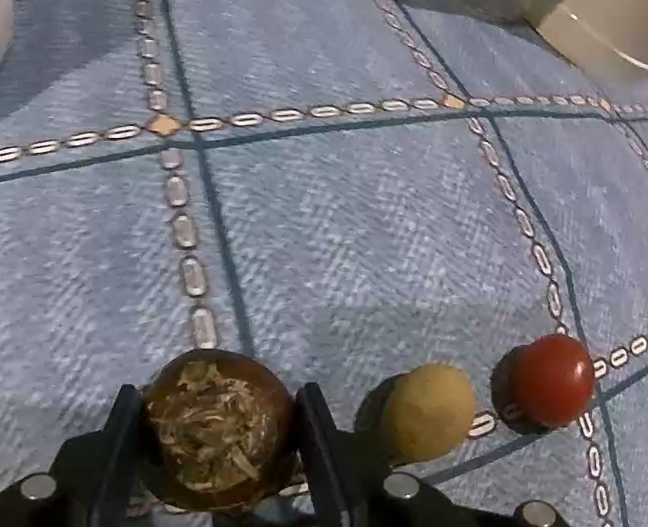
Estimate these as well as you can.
Prompt: Is it the case that the red fruit located at (552, 390) is closer to the camera than pixel (276, 169)? True or false?
Response: True

Prompt: I'm trying to figure out how much farther back pixel (310, 141) is than the dried calyx located at (218, 439). Any idea?
Response: 0.073 m farther.

Prompt: Depth estimate for the yellow-green fruit located at (428, 411), please.
Response: Estimated at 0.121 m.

Prompt: Say which is more distant from the camera: pixel (393, 331) or pixel (441, 499).
Response: Looks like pixel (393, 331).

Prompt: What's the range from the camera to pixel (425, 508)?
Response: Estimated at 0.075 m.

Prompt: closer to camera: pixel (254, 44) or pixel (221, 189)?
Response: Pixel (221, 189) is in front.

Prompt: How far is pixel (425, 508) located from the red fruit located at (552, 390)?
Response: That's roughly 0.081 m.

